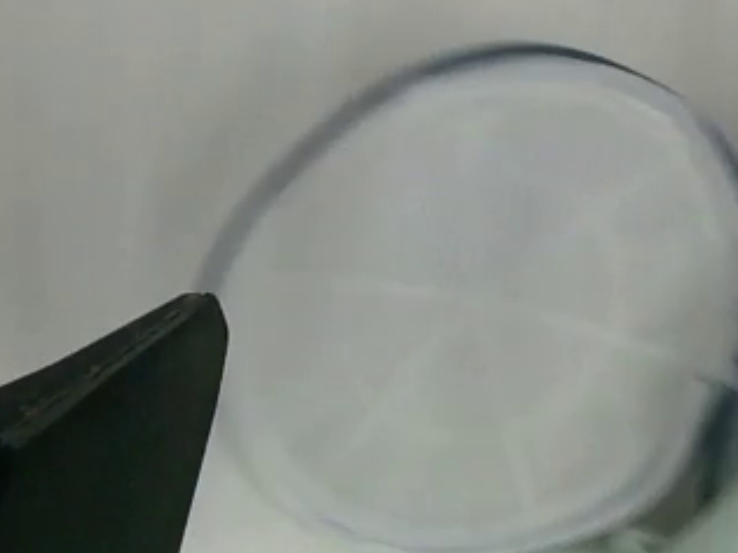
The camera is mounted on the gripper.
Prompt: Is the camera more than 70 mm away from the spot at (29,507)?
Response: yes

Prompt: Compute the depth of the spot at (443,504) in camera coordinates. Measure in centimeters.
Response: 29.0

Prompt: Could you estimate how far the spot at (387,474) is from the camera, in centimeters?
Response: 28.6

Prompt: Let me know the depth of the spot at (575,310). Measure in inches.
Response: 11.7

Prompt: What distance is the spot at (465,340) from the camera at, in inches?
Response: 11.5

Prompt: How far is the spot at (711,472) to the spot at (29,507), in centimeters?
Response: 26.5

